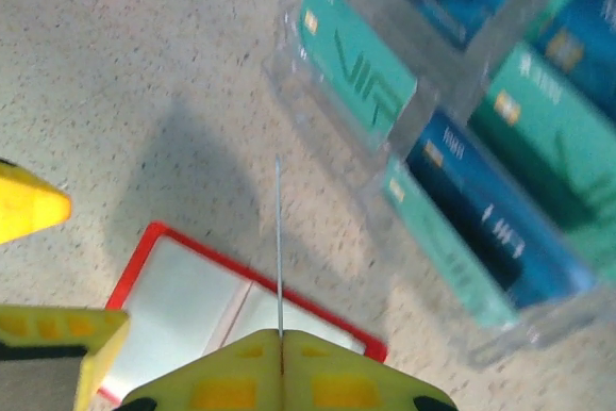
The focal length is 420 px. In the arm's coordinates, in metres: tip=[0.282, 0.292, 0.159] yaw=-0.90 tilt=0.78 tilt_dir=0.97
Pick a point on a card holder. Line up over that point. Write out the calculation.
Card holder: pixel (185, 311)
Spot straight below the gripper: (358, 329)
Gap right in the picture ≈ -0.097 m
Gap up in the picture ≈ 0.011 m
Picture right, in the arm's axes = (cos(yaw), sin(yaw)) = (cos(-0.90), sin(-0.90)) = (0.622, -0.783)
Picture up, in the arm's axes = (-sin(yaw), cos(yaw)) = (0.783, 0.622)
Move = gap right × picture right + gap up × picture up = -0.097 × (0.622, -0.783) + 0.011 × (0.783, 0.622) = (-0.052, 0.083) m
Goal = tip + move = (0.282, 0.292) + (-0.052, 0.083) = (0.230, 0.375) m
Length of the move = √((-0.052)² + 0.083²) = 0.098 m
Lined up to begin with (within 0.02 m)? 0.098 ≥ 0.02, so no
